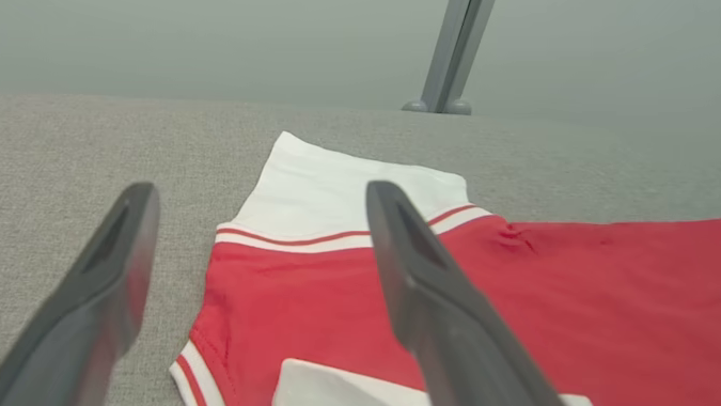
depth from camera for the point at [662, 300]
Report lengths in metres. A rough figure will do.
0.32 metres
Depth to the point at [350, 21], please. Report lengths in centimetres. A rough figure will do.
72 centimetres
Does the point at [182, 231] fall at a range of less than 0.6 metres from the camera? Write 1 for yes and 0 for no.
1
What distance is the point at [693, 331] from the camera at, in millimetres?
307 millimetres
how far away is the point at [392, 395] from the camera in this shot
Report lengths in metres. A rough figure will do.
0.22 metres
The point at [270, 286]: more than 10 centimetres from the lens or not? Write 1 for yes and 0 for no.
1
